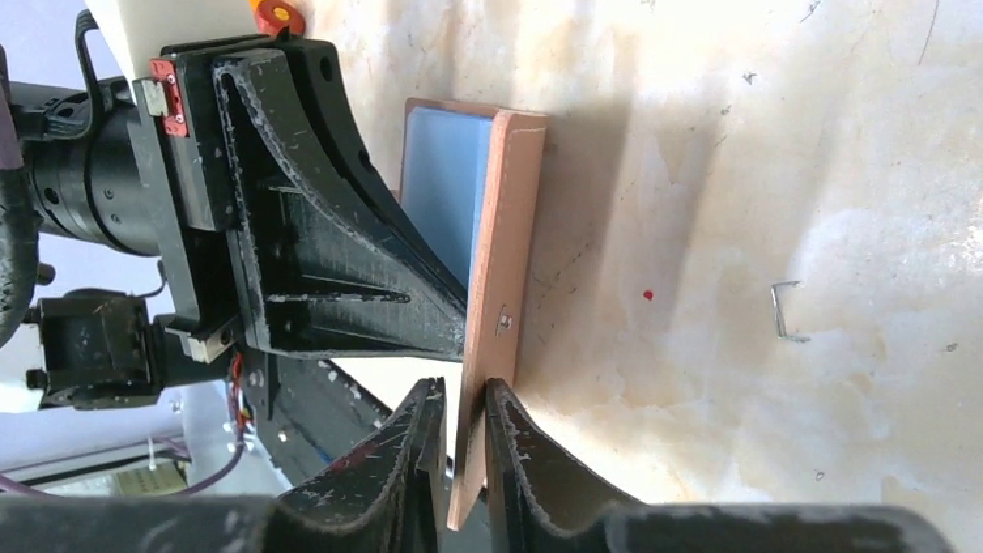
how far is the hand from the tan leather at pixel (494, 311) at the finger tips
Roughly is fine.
The tan leather at pixel (494, 311) lies roughly 1 inch from the fingertips.

